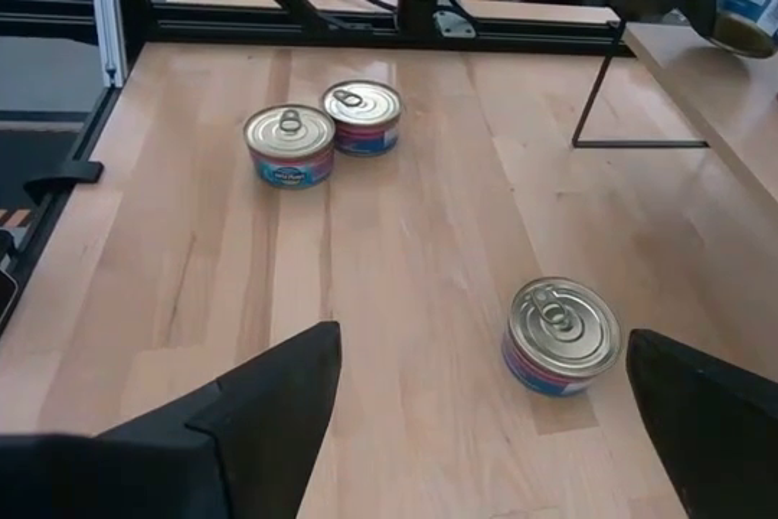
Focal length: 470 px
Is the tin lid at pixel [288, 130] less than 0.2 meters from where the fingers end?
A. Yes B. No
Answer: B
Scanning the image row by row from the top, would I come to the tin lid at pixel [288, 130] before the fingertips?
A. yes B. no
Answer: A
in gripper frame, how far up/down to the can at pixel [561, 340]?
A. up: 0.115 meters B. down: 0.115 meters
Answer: B
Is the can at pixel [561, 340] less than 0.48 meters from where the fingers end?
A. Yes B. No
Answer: A
